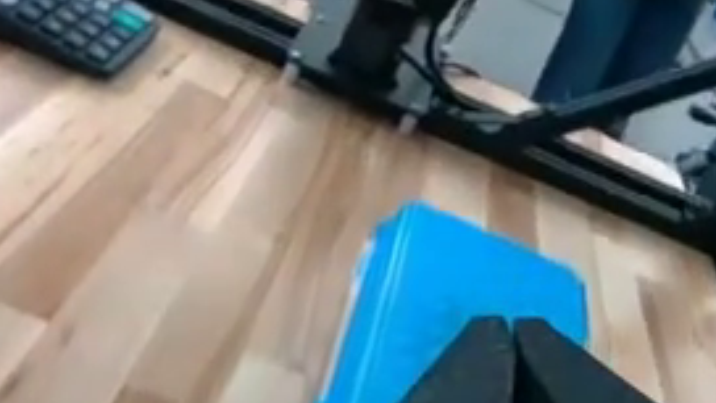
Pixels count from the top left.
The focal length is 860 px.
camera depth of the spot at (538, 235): 68.1 cm
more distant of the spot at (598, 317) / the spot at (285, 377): the spot at (598, 317)
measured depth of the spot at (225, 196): 56.6 cm
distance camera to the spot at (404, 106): 73.9 cm
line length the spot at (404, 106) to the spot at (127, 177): 27.6 cm
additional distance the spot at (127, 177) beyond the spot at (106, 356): 12.4 cm
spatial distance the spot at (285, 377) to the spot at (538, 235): 30.4 cm
